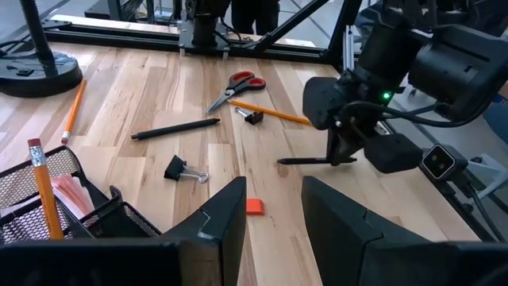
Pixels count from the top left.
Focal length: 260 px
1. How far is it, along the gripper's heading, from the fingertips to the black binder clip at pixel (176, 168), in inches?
Approximately 8.9in.
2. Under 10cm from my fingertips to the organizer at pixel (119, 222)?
No.
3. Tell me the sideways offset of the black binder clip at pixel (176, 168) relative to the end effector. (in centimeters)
From here, 12.0cm to the left.
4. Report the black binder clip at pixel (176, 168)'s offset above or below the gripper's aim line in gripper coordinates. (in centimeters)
It's 9.6cm down in the gripper's frame.
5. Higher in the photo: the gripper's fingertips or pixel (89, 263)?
In the photo, the gripper's fingertips appear higher than pixel (89, 263).
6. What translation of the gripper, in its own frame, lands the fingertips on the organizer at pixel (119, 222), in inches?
You'd move 6.0in to the left, 4.4in down and 4.9in forward.
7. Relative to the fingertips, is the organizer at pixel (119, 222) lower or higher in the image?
In the image, the organizer at pixel (119, 222) appears lower than the fingertips.
